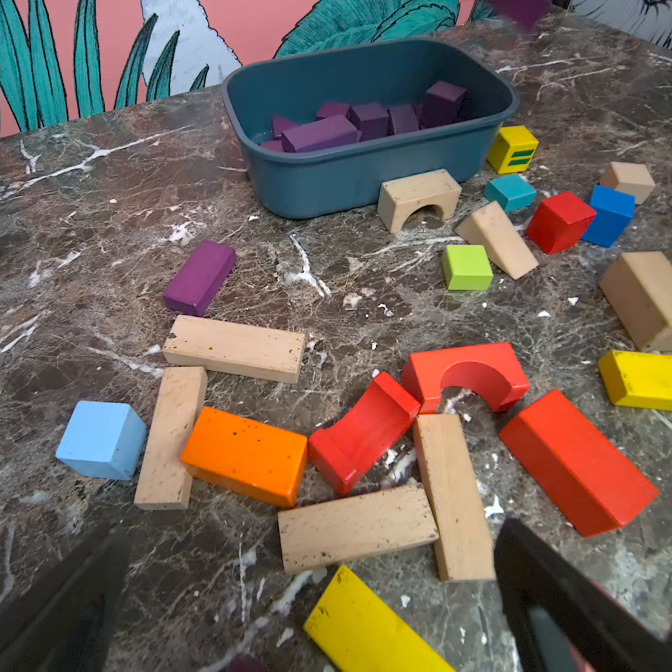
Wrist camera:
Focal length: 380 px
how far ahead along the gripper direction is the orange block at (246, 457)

7.8 cm in the pointing direction.

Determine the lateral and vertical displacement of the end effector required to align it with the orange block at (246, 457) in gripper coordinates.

You'd move 3.1 cm left and 5.2 cm down.

